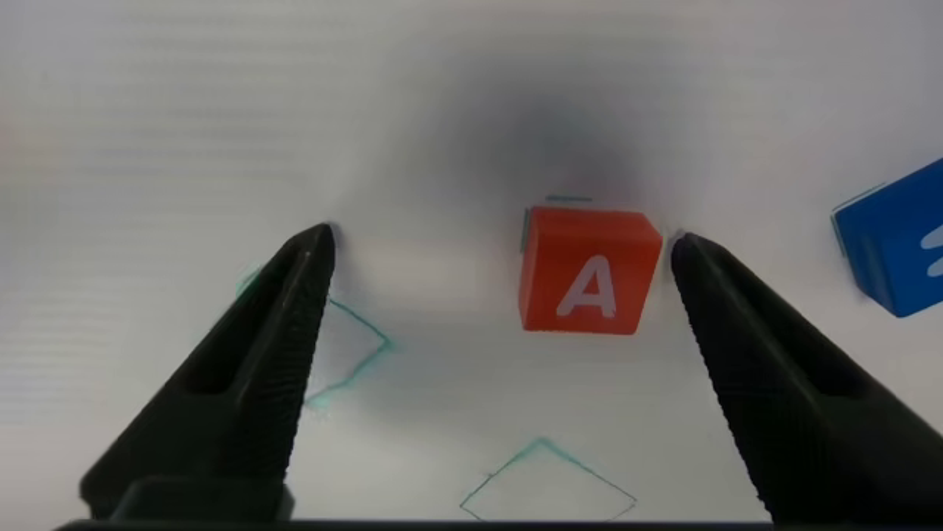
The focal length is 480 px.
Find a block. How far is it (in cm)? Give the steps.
Position in the image: (591, 250)
Endpoints: (586, 330), (594, 211)
Span in the image = √((594 − 586)² + (330 − 211)²) = 119 px
True span ≈ 3.0 cm
Depth = focal length × true span ÷ span in the image = 480 × 3.0 ÷ 119 = 12.1 cm
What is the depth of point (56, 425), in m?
0.16
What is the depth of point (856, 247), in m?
0.12
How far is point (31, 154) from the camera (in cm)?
11.2
